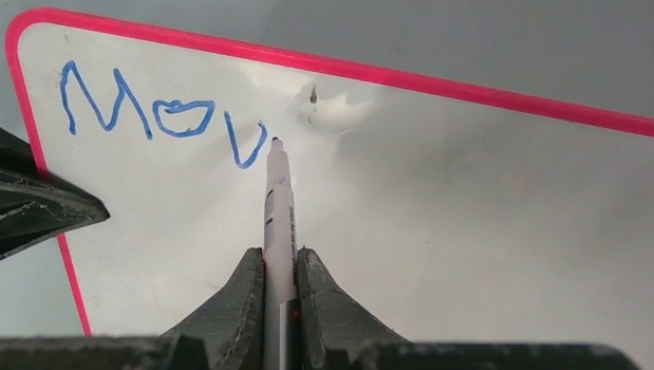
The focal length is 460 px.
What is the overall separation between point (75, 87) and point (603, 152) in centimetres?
23.3

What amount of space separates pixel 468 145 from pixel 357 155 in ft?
0.15

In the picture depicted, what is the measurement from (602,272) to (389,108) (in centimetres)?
13.2

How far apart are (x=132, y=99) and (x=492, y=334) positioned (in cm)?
22.9

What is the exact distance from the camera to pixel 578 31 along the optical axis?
17.70 inches

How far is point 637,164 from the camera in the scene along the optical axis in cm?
19.1

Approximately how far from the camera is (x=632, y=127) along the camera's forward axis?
0.599ft

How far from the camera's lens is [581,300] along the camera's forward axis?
0.776 feet

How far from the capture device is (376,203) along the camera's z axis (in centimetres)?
22.0

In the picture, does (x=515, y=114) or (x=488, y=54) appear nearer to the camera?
(x=515, y=114)

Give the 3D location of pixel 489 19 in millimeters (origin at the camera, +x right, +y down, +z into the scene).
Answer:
(153, -156, 452)

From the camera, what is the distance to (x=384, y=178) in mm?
211

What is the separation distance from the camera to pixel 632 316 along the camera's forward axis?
0.24 meters

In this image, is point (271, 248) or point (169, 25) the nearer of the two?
point (271, 248)

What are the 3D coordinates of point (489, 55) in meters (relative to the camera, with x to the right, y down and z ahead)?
(0.151, -0.120, 0.444)

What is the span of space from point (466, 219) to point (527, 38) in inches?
11.88

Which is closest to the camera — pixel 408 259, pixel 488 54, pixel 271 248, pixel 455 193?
pixel 271 248

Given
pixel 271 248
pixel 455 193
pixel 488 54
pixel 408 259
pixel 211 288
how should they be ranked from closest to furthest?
1. pixel 271 248
2. pixel 455 193
3. pixel 408 259
4. pixel 211 288
5. pixel 488 54

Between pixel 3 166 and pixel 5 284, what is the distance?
8.97 inches

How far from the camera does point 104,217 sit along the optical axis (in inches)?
9.80

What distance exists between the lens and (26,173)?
239 mm

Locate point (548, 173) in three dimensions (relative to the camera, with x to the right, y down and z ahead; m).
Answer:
(0.092, -0.004, 0.198)

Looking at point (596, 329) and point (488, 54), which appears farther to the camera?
point (488, 54)
